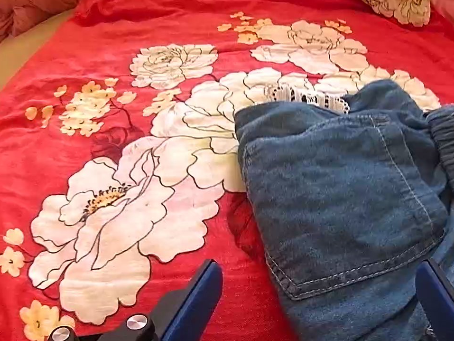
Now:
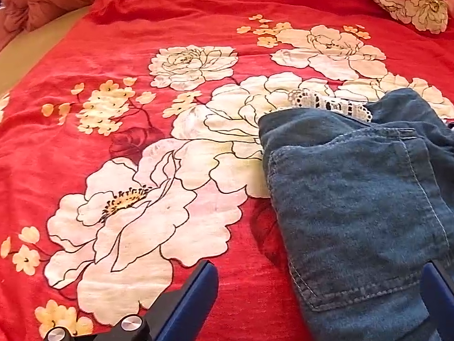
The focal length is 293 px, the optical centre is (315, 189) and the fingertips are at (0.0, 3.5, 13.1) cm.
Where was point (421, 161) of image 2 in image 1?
[397, 144]
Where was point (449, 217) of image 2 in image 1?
[430, 197]
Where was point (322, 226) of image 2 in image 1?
[297, 214]
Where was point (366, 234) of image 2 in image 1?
[342, 219]
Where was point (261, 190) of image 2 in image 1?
[238, 184]
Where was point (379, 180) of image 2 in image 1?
[354, 165]
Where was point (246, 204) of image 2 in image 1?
[223, 199]
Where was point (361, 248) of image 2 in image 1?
[337, 233]
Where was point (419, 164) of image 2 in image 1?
[395, 147]
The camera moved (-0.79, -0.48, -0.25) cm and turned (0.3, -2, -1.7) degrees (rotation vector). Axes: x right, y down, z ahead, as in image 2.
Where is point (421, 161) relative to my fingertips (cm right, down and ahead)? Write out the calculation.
Match in image 1: (397, 144)
Lens distortion: too large to triangulate
Depth ≈ 17.0 cm
Right of the camera ≈ 6.5 cm
Down from the camera ≈ -1.7 cm
Offset = (right, down, depth) - fingertips = (6.5, -1.7, 17.0) - (0.0, 3.5, 13.1) = (6.5, -5.2, 3.9) cm
Between the fingers? no
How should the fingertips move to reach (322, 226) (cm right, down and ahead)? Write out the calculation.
Match in image 1: (297, 214)
Lens distortion: small
Corrected for the turn = (297, 214) rotated by (-0.3, 2, 1.7) degrees = (306, 215)
Parallax in x = 306 - 322 = -16 px
Pixels from centre = 306 - 315 = -9 px
Depth = (focal length * move right - pixels from centre * move ahead) / parallax = (293 * (-0.79) - (-9) * (-0.25)) / (-16) = (-231.47 - 2.25) / (-16) = -233.72 / (-16) = 14.6 cm
Right of the camera = (x - centre x) * depth / focal length = (322 - 315) * 14.6 / 293 = 0.3 cm
Down from the camera = (y - centre y) * depth / focal length = (226 - 189) * 14.6 / 293 = 1.8 cm
Offset = (right, down, depth) - fingertips = (0.3, 1.8, 14.6) - (0.0, 3.5, 13.1) = (0.3, -1.7, 1.5) cm
Between the fingers? no
